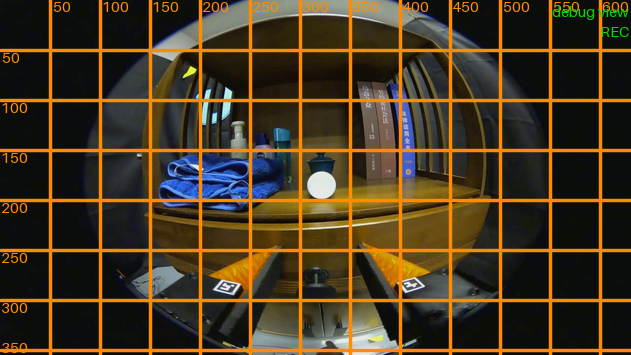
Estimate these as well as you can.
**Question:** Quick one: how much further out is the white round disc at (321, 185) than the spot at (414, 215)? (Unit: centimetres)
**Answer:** 5.8cm.

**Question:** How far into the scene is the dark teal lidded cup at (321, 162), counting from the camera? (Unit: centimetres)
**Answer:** 37.7cm.

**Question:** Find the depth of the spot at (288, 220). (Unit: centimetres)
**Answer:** 15.6cm.

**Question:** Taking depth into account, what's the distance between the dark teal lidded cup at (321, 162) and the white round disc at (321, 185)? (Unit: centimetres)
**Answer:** 18.9cm.

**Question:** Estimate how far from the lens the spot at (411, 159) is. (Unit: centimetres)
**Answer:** 32.8cm.

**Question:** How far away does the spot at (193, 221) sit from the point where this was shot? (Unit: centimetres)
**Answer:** 14.1cm.

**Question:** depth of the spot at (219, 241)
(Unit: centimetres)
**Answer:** 13.5cm.

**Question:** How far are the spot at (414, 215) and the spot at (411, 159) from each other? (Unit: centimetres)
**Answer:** 24.6cm.

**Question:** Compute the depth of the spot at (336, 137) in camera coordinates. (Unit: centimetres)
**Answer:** 48.0cm.

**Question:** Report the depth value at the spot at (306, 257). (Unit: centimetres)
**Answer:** 13.7cm.

